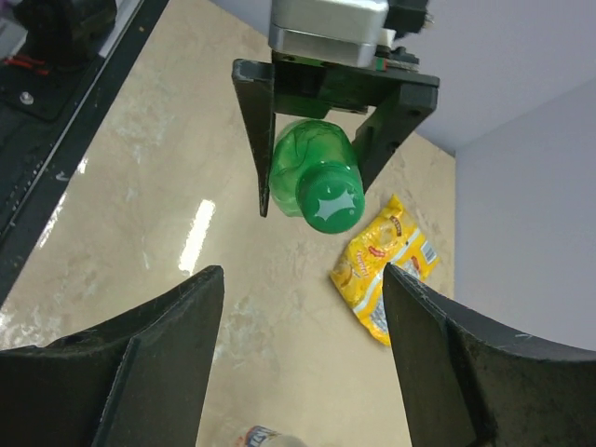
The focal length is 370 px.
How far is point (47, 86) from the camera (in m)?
0.462
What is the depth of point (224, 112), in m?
0.598
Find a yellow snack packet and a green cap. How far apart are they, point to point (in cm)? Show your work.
Yellow snack packet: at (392, 239), depth ≈ 66.3 cm
Green cap: at (330, 188), depth ≈ 16.4 cm
Gap across the image ≈ 15.1 cm
Depth gap = 66.3 − 16.4 = 49.9 cm
Distance = √(gap across the image² + depth gap²) = √(15.1² + 49.9²) = 52.1 cm
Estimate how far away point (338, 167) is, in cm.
17.3
